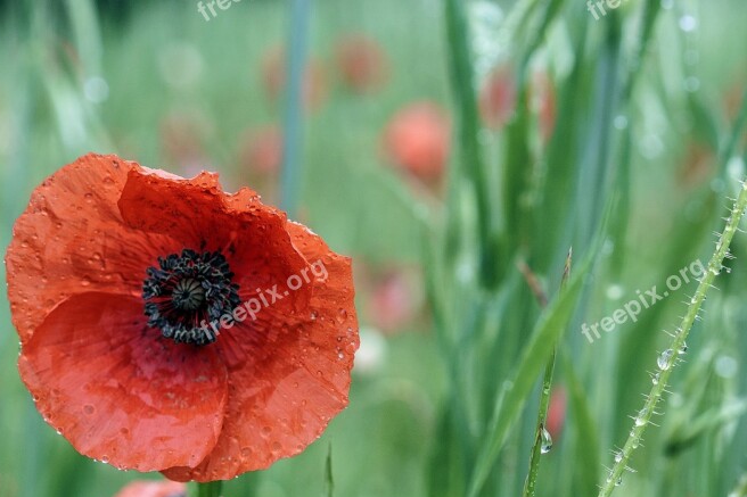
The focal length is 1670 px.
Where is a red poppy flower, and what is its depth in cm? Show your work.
Position in the image: (178, 322)
Opposite edges: (14, 233), (342, 407)
Size in the image = sqrt((342 - 14)**2 + (407 - 233)**2) = 371 px
Physical size ~ 7.1 cm
Depth = focal length * physical size / size in the image = 1670 * 7.1 / 371 = 32.0 cm
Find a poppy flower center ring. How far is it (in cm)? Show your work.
Position in the image: (189, 296)
Opposite edges: (159, 330), (224, 257)
Size in the image = sqrt((224 - 159)**2 + (330 - 257)**2) = 98 px
Physical size ~ 2.0 cm
Depth = focal length * physical size / size in the image = 1670 * 2.0 / 98 = 34.1 cm
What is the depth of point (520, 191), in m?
0.41
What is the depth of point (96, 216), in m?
0.32
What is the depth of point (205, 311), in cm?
34.5
